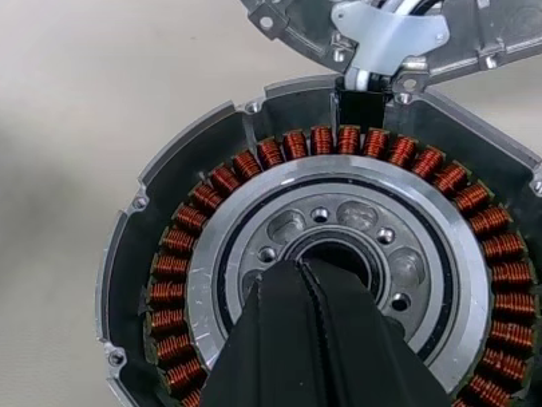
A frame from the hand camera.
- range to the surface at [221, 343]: 102mm
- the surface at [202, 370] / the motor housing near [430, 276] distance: 48mm
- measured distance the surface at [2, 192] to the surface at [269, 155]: 90mm
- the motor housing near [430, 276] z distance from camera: 103mm
